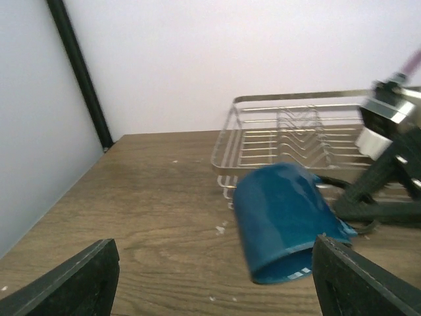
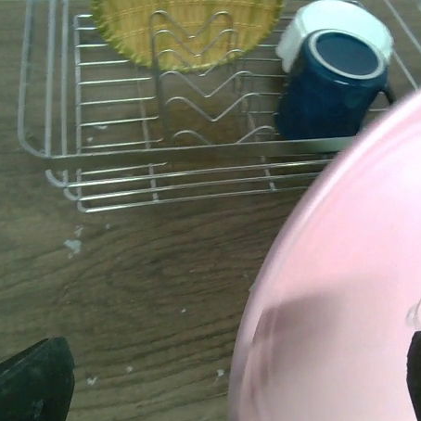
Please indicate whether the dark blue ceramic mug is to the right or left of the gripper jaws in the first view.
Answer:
right
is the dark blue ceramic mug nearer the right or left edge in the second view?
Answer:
right
